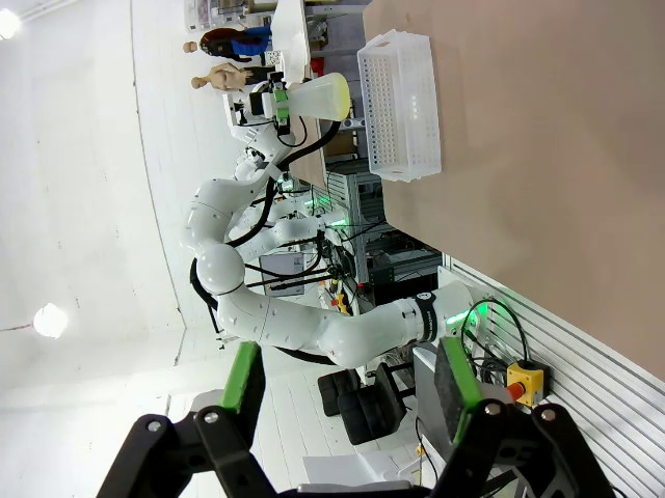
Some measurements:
Query: Identify whichever of the flask at (x=317, y=99) and the surface at (x=63, y=42) lies farther from the camera.
Result: surface at (x=63, y=42)
Query: Work out how far the surface at (x=196, y=139) is from the camera's viewpoint. (in cm) Round it. Number only.
Result: 356
Query: Do you think the surface at (x=329, y=296) or the surface at (x=567, y=114) is closer to the camera?
Result: surface at (x=567, y=114)
Query: What's the depth to the surface at (x=425, y=387)? (in cm) Round it. Number only.
Result: 116
Query: What distance is there between the flask at (x=317, y=99) and the surface at (x=527, y=98)? (in cm) Round it. Number only.
Result: 42
Query: I need to know which is nearer the camera, the surface at (x=527, y=98) or the surface at (x=343, y=29).
Result: surface at (x=527, y=98)
Query: how far is it the surface at (x=329, y=296) to the surface at (x=63, y=42)
(in cm) Round it. Number only.
Result: 385
Query: what's the real distance the surface at (x=343, y=29) to the surface at (x=196, y=139)
(in cm) Round it. Number only.
Result: 183
